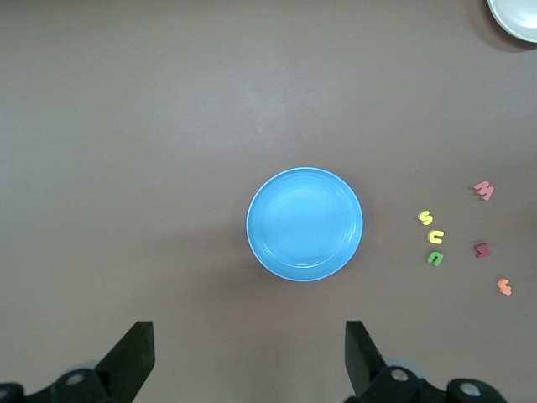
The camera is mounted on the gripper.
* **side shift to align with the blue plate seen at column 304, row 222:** Right: 6.8 cm.
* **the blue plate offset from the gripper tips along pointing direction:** 40.5 cm.
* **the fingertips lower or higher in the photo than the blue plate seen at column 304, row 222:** Lower.
